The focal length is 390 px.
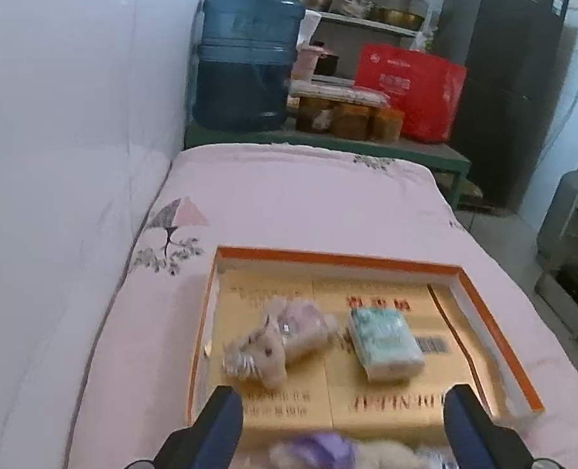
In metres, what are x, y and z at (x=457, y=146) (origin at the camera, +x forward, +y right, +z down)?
(1.993, 0.910, -0.512)

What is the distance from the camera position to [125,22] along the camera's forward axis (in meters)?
0.37

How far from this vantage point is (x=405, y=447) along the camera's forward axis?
0.24m

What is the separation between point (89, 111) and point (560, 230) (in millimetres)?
1827

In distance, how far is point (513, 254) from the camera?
1.77 meters

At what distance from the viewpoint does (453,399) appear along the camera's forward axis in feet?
0.32

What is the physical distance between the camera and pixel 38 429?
0.689 ft

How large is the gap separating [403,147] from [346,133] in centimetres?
17.0

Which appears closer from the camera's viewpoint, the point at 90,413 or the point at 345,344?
the point at 90,413

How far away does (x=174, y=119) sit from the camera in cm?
80.3

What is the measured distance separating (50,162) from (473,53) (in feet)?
6.75

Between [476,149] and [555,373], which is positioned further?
[476,149]

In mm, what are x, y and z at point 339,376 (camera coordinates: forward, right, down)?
(323, 42, 124)

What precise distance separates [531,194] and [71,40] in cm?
255.3

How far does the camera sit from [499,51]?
172.5 cm

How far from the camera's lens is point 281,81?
3.333 ft

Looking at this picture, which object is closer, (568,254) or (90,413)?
(90,413)

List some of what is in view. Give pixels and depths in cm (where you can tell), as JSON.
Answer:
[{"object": "pale plush toy", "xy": [280, 339], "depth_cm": 31.9}, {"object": "orange-rimmed cardboard tray", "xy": [469, 291], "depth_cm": 42.7}, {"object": "purple-capped plush", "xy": [344, 457], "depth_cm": 20.3}, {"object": "blue water jug", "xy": [248, 59]}, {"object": "small tissue pack", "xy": [387, 342], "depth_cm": 32.0}]
